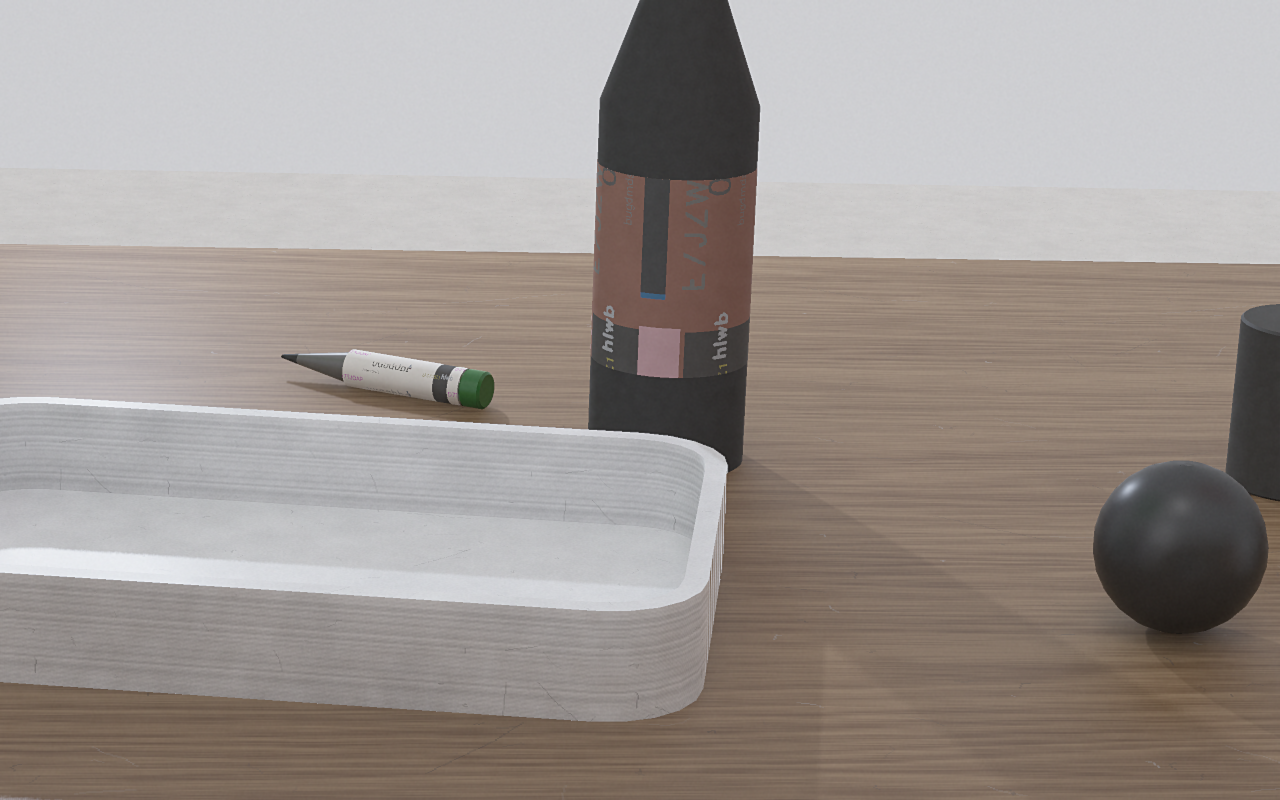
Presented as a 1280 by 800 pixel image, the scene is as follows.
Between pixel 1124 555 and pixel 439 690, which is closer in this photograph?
pixel 439 690

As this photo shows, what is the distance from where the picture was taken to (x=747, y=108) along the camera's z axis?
3.511ft

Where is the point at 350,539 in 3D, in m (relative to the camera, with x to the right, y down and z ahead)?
(-0.100, 0.048, 1.010)

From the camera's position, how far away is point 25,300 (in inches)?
51.54

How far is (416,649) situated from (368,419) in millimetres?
182

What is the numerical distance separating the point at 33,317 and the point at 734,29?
0.380 m

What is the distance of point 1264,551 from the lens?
37.17 inches

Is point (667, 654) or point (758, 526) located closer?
point (667, 654)

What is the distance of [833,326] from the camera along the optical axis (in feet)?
4.331

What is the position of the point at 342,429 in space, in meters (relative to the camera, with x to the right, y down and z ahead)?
(-0.105, 0.010, 1.034)

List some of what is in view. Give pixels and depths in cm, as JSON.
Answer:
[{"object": "ball", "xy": [1180, 547], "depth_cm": 93.0}]

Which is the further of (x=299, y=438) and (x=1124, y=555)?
(x=299, y=438)

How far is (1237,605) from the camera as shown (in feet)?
3.095

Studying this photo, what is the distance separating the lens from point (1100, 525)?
954mm

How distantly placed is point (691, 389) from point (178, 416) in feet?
0.624

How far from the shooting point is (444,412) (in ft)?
3.835

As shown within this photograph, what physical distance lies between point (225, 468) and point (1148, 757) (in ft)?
1.172

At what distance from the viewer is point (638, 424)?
3.584 feet
